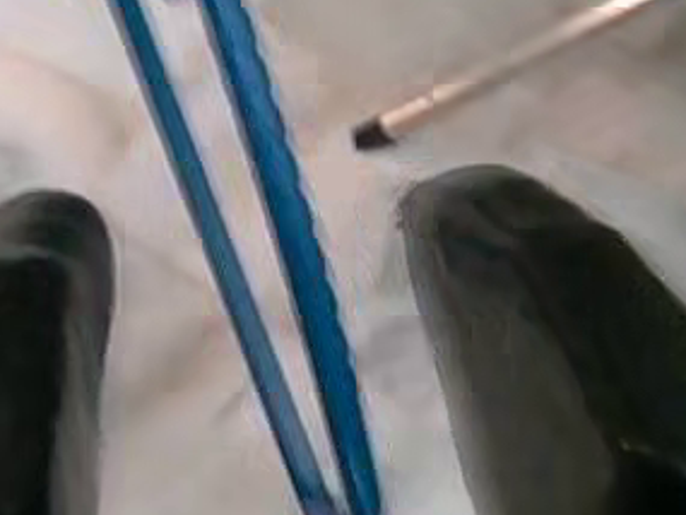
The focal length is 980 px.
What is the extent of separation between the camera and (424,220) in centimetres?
10.0

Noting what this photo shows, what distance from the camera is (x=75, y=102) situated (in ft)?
2.75

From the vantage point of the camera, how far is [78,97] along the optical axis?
840 millimetres

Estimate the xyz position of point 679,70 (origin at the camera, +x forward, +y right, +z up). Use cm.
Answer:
(91.6, 29.7, 16.7)

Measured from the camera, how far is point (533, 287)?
7.8cm

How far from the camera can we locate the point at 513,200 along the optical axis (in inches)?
3.52

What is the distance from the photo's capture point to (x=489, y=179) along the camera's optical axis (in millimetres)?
97

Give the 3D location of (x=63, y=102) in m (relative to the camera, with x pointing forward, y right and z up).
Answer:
(0.837, -0.250, 0.139)

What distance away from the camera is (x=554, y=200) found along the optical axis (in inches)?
3.53

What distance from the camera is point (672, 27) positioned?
0.93 metres

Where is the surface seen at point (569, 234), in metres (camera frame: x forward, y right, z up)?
(0.082, 0.018, 0.002)

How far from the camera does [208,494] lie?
2.355 feet
